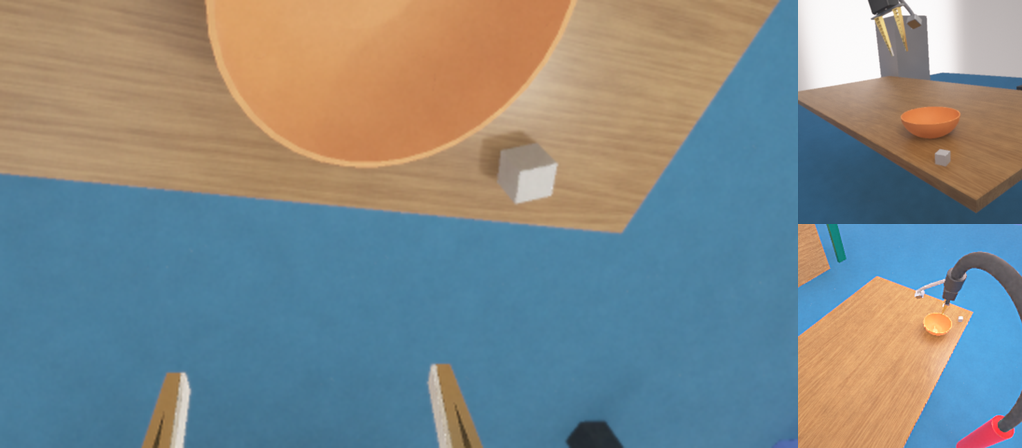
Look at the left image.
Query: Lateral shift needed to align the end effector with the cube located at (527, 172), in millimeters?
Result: 141 mm to the right
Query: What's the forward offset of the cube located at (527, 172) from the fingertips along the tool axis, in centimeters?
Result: 23.2 cm
